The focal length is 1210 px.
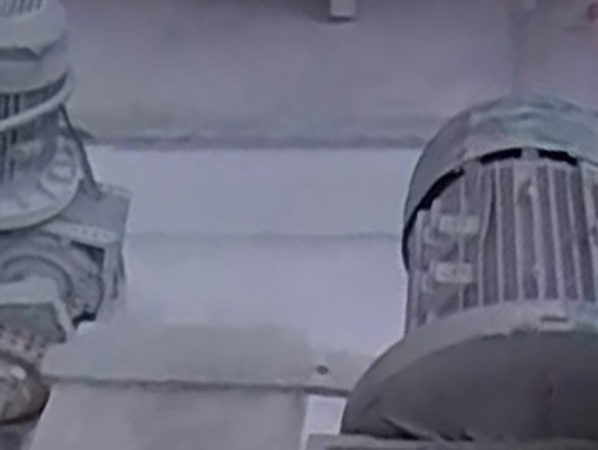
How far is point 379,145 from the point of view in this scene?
2.01m

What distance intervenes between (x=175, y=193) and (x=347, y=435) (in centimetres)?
155.2

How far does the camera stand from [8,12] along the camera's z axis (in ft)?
4.06

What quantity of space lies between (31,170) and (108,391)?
0.37 meters

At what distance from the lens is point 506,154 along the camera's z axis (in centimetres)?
68.4

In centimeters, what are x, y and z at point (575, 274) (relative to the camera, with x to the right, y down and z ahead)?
(14.1, 2.5, 60.8)

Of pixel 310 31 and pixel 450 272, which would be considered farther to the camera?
pixel 310 31

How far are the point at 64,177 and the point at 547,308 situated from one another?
93.6 cm

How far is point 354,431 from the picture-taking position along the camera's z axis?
56.8 centimetres

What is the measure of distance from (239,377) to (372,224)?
2.893 ft

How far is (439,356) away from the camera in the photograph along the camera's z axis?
0.54 metres

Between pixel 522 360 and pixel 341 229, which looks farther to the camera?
pixel 341 229

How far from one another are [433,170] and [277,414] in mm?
374

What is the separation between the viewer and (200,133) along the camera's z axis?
2132 mm

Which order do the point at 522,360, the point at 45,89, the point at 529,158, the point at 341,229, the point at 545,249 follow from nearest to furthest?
the point at 522,360, the point at 545,249, the point at 529,158, the point at 45,89, the point at 341,229

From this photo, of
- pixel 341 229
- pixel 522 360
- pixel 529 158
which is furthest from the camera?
pixel 341 229

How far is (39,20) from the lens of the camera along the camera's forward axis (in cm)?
123.8

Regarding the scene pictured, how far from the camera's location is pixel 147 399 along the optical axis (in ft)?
3.49

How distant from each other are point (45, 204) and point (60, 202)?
0.02m

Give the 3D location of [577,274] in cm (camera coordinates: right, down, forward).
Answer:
(14.2, 2.5, 60.9)

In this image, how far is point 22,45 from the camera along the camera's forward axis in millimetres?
1235

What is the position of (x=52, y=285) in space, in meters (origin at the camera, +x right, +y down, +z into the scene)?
(-0.283, 0.070, 1.418)
